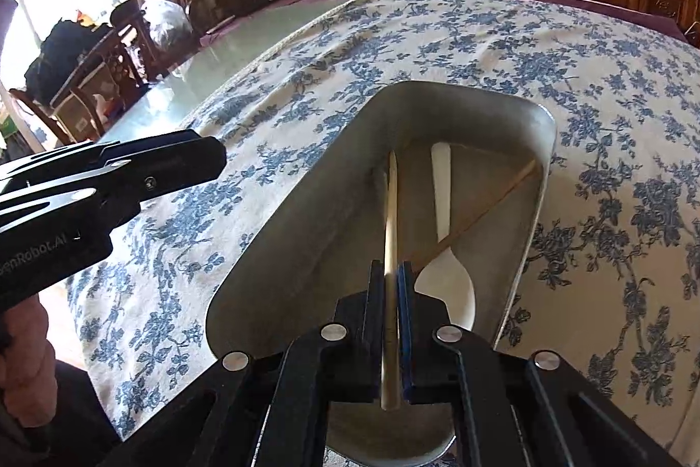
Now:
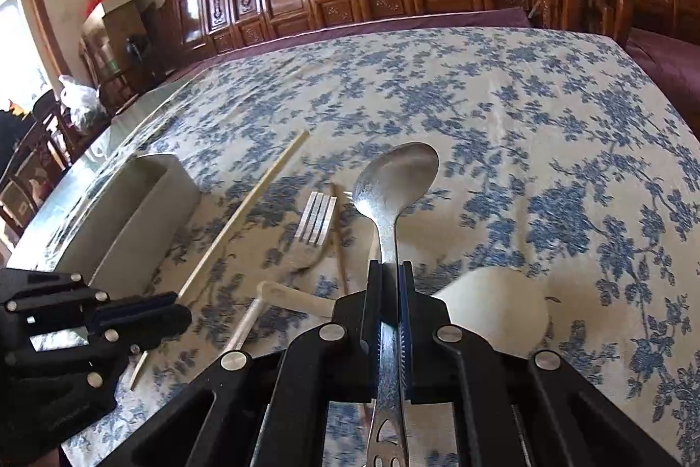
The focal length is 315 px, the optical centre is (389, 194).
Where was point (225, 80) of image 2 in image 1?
[421, 10]
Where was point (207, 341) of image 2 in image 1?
[650, 398]
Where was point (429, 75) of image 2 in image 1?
[697, 94]
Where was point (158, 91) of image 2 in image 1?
[290, 8]
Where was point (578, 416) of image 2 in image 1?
on the gripper
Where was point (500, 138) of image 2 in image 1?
out of view
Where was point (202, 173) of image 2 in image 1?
hidden
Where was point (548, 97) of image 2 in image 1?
out of view
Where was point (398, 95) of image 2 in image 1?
[690, 109]
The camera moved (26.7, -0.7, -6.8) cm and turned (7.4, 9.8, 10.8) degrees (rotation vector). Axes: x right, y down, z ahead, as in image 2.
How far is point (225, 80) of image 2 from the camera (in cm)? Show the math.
In image 1: (421, 10)
Lens distortion: too large to triangulate
Depth: about 57.5 cm
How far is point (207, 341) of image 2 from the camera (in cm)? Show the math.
In image 1: (650, 398)
Lens distortion: too large to triangulate
Depth: about 17.4 cm
